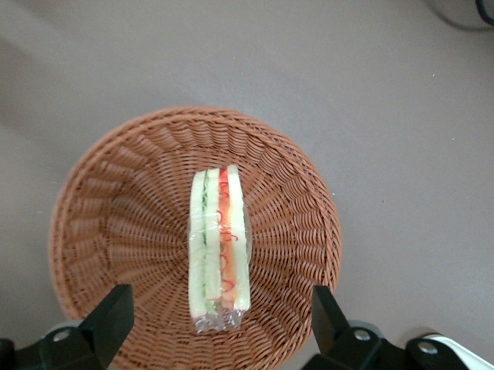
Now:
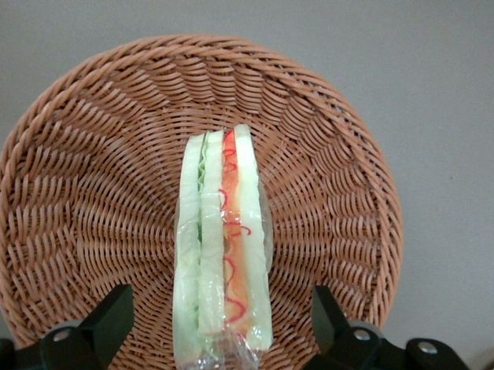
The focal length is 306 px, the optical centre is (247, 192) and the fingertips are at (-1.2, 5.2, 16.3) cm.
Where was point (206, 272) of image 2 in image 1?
[210, 263]
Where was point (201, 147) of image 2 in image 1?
[204, 180]
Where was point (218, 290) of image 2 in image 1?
[217, 273]
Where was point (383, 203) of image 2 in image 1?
[327, 221]
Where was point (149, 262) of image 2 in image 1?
[163, 262]
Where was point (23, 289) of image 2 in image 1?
[73, 280]
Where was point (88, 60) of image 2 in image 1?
[129, 121]
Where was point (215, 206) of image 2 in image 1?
[215, 222]
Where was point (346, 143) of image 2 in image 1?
[303, 179]
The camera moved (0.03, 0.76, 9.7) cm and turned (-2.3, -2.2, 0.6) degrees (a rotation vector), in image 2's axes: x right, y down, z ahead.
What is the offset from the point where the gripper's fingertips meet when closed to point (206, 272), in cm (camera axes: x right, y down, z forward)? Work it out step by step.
Match in image 1: (210, 263)
Lens distortion: small
Corrected for the turn = (210, 263) rotated by (2.3, 2.2, -0.6) degrees = (223, 250)
Shift in y = 250 − 272 = -22 px
Pixels from centre = 250 − 192 = 58 px
Depth = (focal length × move down − pixels from centre × move ahead) / shift = (306 × 0.76 − 58 × 9.7) / (-22) = (232.56 − 562.6) / (-22) = -330.04 / (-22) = 15.0 cm
Right of the camera = (x − centre x) × depth / focal length = (206 − 247) × 15.0 / 306 = -2.0 cm
Down from the camera = (y − centre y) × depth / focal length = (272 − 192) × 15.0 / 306 = 3.9 cm
From the fingertips = (right, down, depth) − fingertips = (-2.0, 3.9, 15.0) − (-1.2, 5.2, 16.3) = (-0.8, -1.3, -1.3) cm
Between the fingers? maybe
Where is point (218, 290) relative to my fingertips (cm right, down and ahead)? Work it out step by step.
Match in image 1: (217, 273)
Lens distortion: small
Corrected for the turn = (217, 273) rotated by (2.3, 2.2, -0.6) degrees = (230, 260)
Shift in y = 260 − 290 = -30 px
Pixels from centre = 260 − 192 = 68 px
Depth = (focal length × move down − pixels from centre × move ahead) / shift = (306 × 0.76 − 68 × 9.7) / (-30) = (232.56 − 659.6) / (-30) = -427.04 / (-30) = 14.2 cm
Right of the camera = (x − centre x) × depth / focal length = (218 − 247) × 14.2 / 306 = -1.3 cm
Down from the camera = (y − centre y) × depth / focal length = (290 − 192) × 14.2 / 306 = 4.5 cm
From the fingertips = (right, down, depth) − fingertips = (-1.3, 4.5, 14.2) − (-1.2, 5.2, 16.3) = (-0.1, -0.7, -2.1) cm
Between the fingers? maybe
